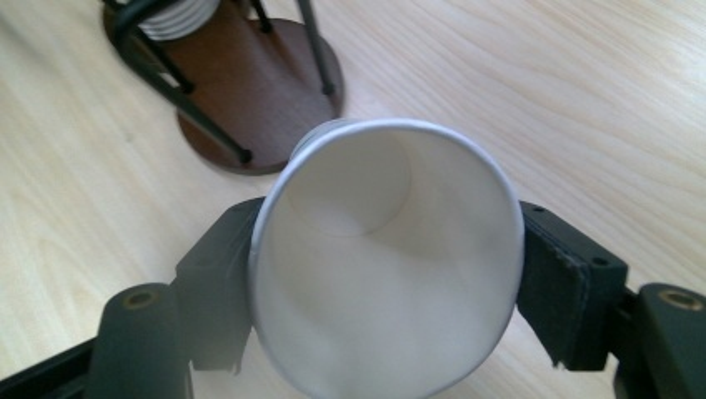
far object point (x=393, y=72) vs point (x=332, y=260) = Point (x=393, y=72)
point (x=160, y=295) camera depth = 6cm
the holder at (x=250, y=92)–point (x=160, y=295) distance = 18cm
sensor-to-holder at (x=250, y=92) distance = 22cm
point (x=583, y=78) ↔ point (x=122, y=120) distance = 29cm
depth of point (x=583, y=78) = 21cm
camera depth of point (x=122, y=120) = 24cm
